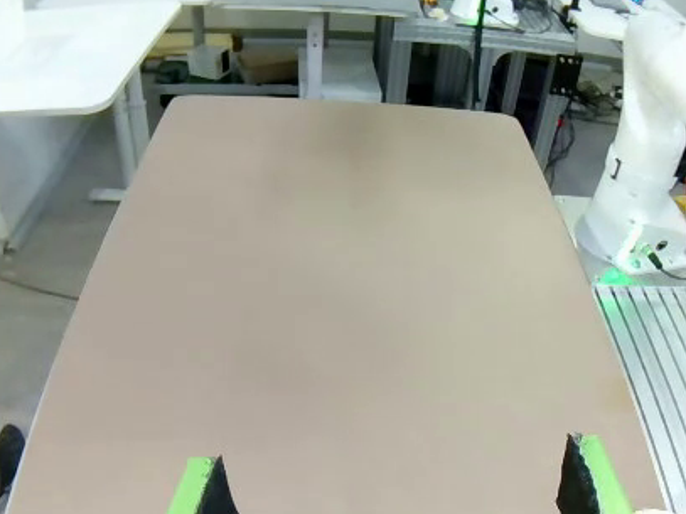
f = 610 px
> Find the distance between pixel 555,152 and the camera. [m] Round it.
Looks like 2.55 m.
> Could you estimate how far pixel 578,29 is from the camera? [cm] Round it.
187 cm, roughly.
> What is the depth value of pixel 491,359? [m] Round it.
Around 0.61 m.
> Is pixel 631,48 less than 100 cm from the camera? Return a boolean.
True
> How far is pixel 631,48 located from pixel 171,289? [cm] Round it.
Close to 73 cm.
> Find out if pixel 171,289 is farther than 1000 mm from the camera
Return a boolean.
False
